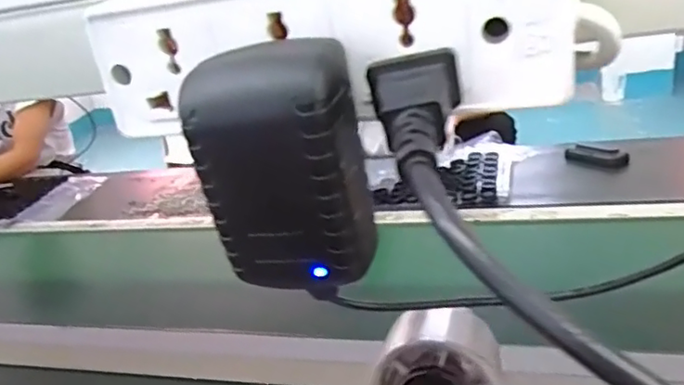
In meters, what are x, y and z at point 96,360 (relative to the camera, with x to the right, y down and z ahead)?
(-0.345, 0.235, 0.825)

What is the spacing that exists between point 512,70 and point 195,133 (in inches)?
3.92

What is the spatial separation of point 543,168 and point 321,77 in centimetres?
104.4

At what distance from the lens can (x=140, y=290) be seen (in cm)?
162.8

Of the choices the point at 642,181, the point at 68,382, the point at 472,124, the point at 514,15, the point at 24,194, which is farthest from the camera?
the point at 472,124

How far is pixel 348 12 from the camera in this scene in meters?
0.19

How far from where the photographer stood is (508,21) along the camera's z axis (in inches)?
7.25

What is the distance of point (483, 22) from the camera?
0.19 m

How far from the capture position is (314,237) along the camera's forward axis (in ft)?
0.62

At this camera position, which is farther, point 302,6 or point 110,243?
point 110,243

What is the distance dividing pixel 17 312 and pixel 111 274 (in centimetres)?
24.0

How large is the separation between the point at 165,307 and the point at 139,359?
11.0cm

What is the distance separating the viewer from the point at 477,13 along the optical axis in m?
0.18

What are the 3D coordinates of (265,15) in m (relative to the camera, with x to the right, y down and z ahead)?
(-0.026, -0.059, 0.199)

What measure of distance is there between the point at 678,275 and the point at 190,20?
3.023 feet

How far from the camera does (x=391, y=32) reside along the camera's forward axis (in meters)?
0.19

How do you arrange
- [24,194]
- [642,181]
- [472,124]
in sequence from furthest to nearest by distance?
[472,124]
[24,194]
[642,181]

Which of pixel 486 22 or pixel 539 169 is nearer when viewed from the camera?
pixel 486 22

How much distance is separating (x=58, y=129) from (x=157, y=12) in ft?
5.46

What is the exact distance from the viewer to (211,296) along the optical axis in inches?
35.07

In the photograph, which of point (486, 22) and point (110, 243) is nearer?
point (486, 22)

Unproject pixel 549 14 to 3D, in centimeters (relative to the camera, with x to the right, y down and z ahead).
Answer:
(6.1, -5.2, 18.1)

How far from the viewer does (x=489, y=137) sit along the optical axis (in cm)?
127.6
